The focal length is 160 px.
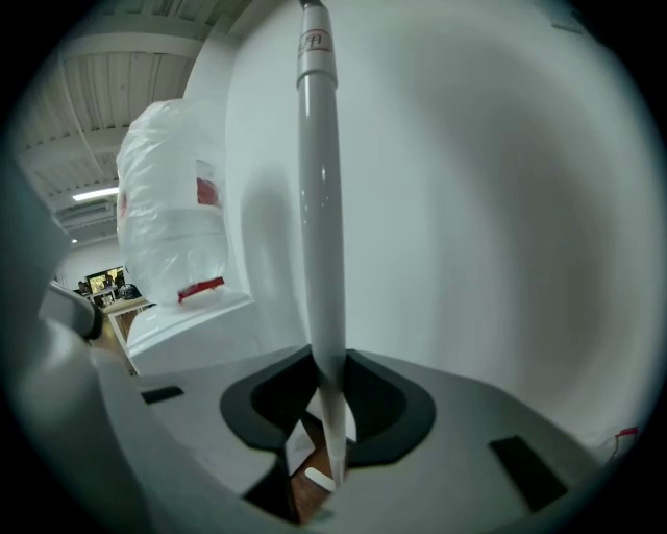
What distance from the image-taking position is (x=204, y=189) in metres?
0.257

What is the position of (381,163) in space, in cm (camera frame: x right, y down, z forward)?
(7.9, -17.0, 23.0)

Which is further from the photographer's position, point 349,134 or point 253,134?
point 253,134

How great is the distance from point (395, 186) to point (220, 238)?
1.230ft

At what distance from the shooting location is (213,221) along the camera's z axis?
0.945ft

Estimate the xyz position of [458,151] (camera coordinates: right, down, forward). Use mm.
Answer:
(177, -162, 160)

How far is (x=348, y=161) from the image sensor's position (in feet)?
0.861

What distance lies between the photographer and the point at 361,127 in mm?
232

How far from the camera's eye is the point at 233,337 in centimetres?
28.9

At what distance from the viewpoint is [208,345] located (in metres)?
0.242

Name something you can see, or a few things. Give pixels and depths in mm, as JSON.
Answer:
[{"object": "broom", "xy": [318, 210], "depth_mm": 77}]

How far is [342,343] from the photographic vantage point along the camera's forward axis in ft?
0.284

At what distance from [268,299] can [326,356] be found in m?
0.530

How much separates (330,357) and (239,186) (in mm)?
659

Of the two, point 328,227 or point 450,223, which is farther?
point 450,223

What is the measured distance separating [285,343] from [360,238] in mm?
514

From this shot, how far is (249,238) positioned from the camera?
53.5 cm

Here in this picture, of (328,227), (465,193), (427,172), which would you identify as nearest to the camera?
(328,227)
